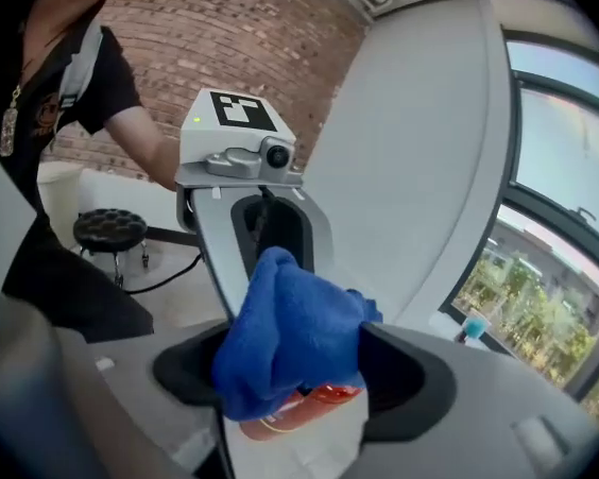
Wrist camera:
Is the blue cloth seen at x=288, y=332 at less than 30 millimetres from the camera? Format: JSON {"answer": false}
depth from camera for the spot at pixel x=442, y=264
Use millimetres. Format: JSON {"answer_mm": 427}
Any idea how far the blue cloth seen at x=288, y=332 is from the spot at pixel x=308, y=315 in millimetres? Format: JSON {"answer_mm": 13}
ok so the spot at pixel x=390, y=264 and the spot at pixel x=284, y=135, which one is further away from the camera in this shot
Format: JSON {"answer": "spot at pixel x=390, y=264"}
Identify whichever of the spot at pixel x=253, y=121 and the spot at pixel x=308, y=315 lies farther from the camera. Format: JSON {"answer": "spot at pixel x=253, y=121"}
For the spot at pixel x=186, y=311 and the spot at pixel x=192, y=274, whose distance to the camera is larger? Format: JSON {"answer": "spot at pixel x=192, y=274"}
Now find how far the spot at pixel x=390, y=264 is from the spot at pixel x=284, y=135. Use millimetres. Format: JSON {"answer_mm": 631}
